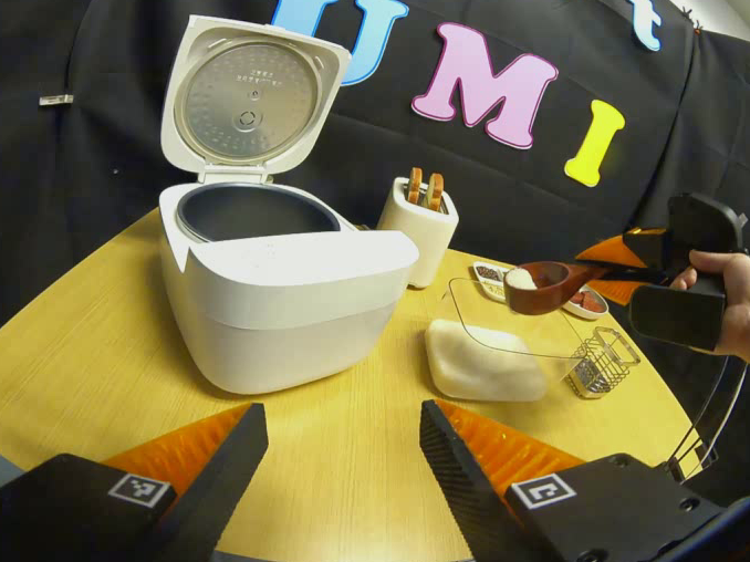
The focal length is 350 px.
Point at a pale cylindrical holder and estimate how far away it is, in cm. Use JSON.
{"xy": [429, 226], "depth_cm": 59.0}
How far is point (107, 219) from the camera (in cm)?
81.5
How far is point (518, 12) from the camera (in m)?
0.633
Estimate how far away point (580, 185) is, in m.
0.848
